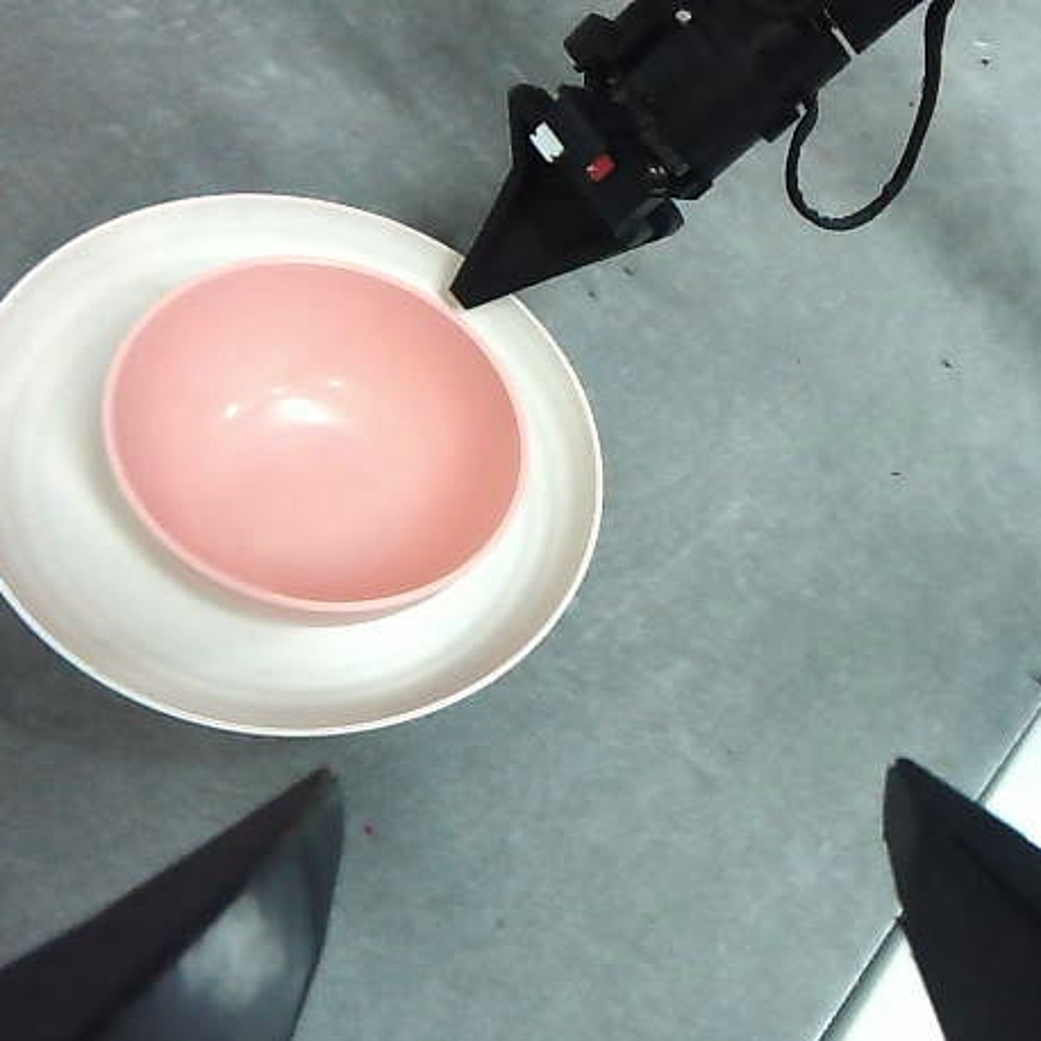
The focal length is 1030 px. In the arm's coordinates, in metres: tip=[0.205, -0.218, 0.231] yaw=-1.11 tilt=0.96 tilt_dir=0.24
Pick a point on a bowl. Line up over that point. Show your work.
Bowl: at (303, 432)
Where the gripper would land: (403, 1032)
Error right in the picture ≈ -0.057 m
Error up in the picture ≈ 0.188 m
Picture right, in the arm's axes = (cos(yaw), sin(yaw)) = (cos(-1.11), sin(-1.11)) = (0.445, -0.896)
Picture up, in the arm's axes = (-sin(yaw), cos(yaw)) = (0.896, 0.445)
Move = error right * picture right + error up * picture up = -0.057 * (0.445, -0.896) + 0.188 * (0.896, 0.445) = (0.143, 0.135) m
New position = tip + move = (0.205, -0.218) + (0.143, 0.135) = (0.348, -0.083) m
Length of the move = sqrt(0.143^2 + 0.135^2) = 0.197 m
Lined up already (within 0.02 m)? 0.197 >= 0.02, so no
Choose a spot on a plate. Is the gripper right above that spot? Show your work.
Plate: at (530, 548)
Where the gripper would land: (403, 1032)
Error right in the picture ≈ 0.023 m
Error up in the picture ≈ 0.147 m
Picture right, in the arm's axes = (cos(yaw), sin(yaw)) = (cos(-1.11), sin(-1.11)) = (0.445, -0.896)
Picture up, in the arm's axes = (-sin(yaw), cos(yaw)) = (0.896, 0.445)
Move = error right * picture right + error up * picture up = 0.023 * (0.445, -0.896) + 0.147 * (0.896, 0.445) = (0.142, 0.045) m
New position = tip + move = (0.205, -0.218) + (0.142, 0.045) = (0.347, -0.173) m
Length of the move = sqrt(0.142^2 + 0.045^2) = 0.149 m
Lined up (within 0.02 m)? 0.149 >= 0.02, so no
